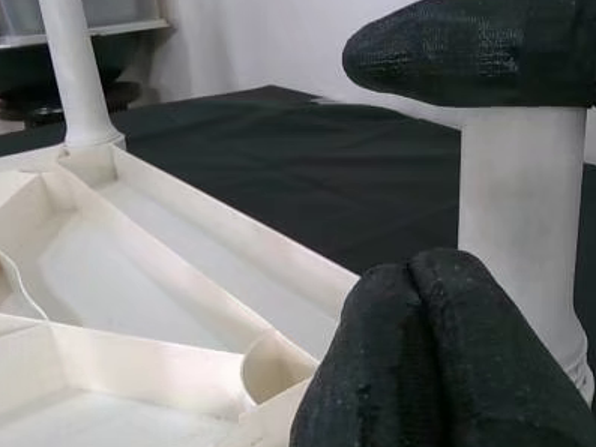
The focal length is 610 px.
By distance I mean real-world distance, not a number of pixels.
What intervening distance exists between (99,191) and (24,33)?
23.92 inches

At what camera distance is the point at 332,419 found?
6.2cm

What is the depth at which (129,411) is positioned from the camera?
238 mm

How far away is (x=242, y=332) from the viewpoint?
0.849 ft

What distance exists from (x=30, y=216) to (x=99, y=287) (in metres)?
0.122

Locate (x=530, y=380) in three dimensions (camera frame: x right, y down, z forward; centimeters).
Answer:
(2.4, 1.6, 6.0)

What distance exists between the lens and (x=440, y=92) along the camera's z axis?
13.9cm

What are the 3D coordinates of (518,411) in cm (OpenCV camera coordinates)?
(2.1, 1.8, 5.7)

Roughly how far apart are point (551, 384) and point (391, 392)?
0.055 ft

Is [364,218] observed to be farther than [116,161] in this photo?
No

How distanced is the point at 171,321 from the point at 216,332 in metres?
0.028

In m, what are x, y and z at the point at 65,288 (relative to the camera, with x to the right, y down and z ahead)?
(-0.121, 0.035, 0.337)

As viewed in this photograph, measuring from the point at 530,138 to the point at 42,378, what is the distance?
210mm

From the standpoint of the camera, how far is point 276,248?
0.297 m

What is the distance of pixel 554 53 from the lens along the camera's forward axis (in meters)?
0.122

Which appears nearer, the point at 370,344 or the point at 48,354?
the point at 370,344

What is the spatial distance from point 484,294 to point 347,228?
31.4 centimetres

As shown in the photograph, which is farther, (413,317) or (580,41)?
(580,41)

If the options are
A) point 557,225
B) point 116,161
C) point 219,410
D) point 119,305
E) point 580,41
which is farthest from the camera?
point 116,161

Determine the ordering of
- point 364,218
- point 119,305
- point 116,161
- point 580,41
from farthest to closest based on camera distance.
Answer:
point 116,161, point 364,218, point 119,305, point 580,41

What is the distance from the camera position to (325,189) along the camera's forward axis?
0.465m

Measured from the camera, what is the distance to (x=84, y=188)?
1.454ft

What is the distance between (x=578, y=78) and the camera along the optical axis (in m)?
0.124
